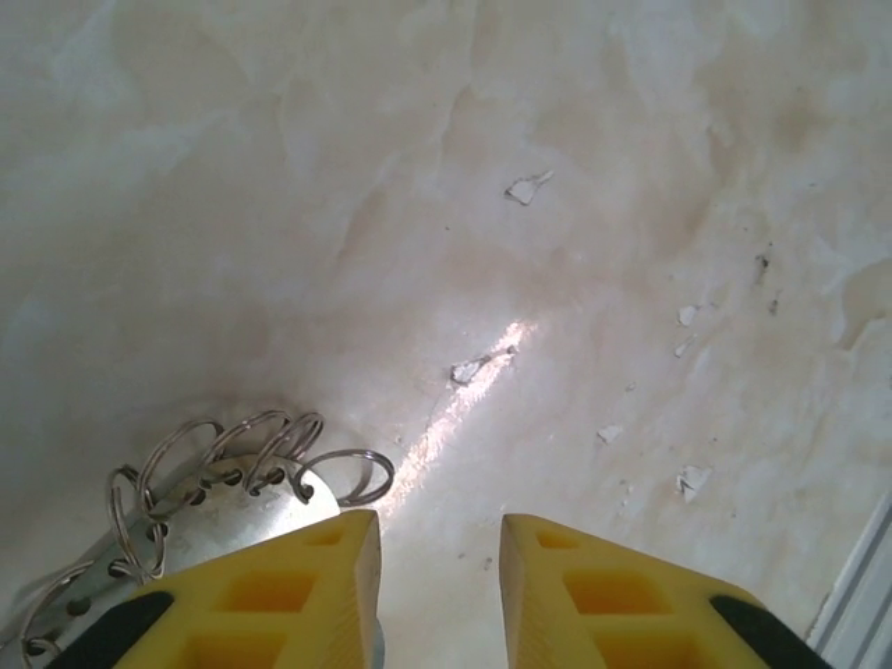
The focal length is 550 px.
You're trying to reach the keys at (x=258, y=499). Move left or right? left
